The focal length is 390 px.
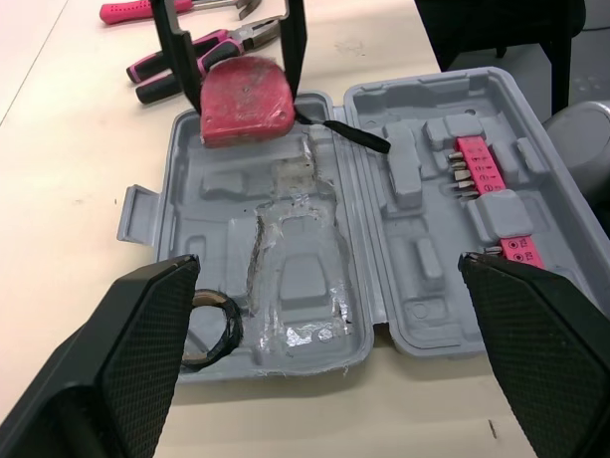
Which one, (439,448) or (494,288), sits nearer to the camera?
(494,288)

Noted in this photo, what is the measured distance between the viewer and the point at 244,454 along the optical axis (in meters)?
0.18

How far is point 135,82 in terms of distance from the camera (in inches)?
14.38

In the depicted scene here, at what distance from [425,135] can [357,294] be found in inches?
4.72

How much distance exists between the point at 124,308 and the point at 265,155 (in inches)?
8.60

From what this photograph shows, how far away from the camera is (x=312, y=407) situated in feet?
0.62

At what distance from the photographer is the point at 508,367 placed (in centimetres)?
8.1

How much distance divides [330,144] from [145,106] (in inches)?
7.17

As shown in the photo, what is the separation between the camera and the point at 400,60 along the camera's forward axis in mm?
323

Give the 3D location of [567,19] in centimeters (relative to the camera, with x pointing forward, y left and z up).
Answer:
(76.5, -51.7, 41.3)

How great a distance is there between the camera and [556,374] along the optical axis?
67 mm

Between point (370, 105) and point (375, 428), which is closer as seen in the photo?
point (375, 428)

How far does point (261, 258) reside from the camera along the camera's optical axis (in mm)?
231

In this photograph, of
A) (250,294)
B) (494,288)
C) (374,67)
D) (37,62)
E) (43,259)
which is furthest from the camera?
(37,62)

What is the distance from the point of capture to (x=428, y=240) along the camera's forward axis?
216mm

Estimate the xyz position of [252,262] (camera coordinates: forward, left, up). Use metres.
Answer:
(0.231, 0.031, -0.020)

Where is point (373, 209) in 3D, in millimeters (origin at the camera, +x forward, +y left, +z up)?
(237, -41, 12)

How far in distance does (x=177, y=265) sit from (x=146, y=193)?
172mm

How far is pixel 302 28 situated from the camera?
22.6 cm

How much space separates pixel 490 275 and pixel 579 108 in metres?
0.36

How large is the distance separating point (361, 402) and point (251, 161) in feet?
0.55

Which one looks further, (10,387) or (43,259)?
(43,259)

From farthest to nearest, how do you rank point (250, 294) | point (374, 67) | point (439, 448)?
point (374, 67), point (250, 294), point (439, 448)
